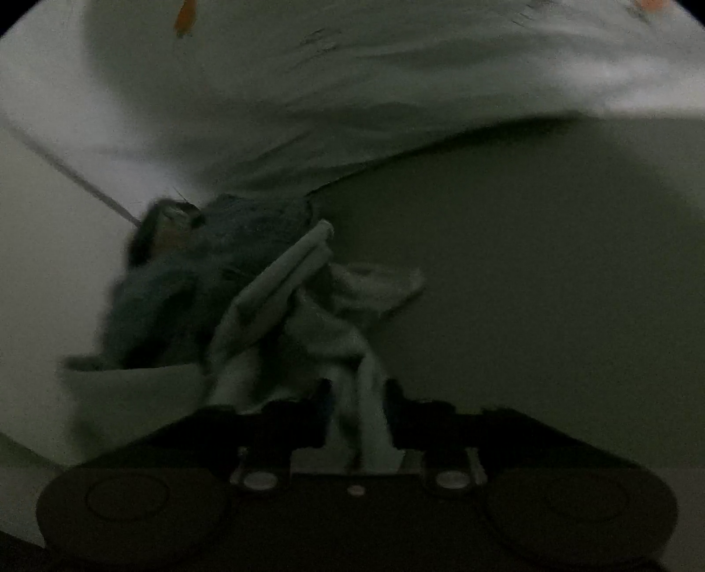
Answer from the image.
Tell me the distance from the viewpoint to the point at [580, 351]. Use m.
Approximately 0.152 metres.

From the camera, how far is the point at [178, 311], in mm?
Approximately 229 millimetres.

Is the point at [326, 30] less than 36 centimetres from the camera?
Yes.

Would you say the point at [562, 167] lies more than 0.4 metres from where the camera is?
No.

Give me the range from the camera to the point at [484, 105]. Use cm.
Approximately 26.9 centimetres.

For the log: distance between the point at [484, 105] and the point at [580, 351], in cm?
Approximately 25.3 centimetres.

